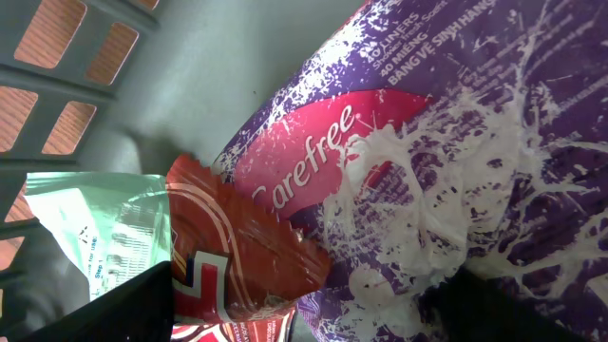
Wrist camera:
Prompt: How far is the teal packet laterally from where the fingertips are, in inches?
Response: left: 2.9

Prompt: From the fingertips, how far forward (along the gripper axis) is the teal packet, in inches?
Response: 0.9

